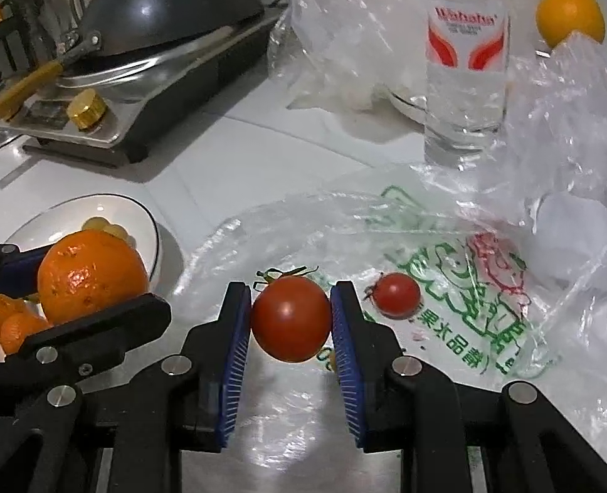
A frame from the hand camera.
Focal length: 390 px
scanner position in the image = not in view
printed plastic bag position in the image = (452, 283)
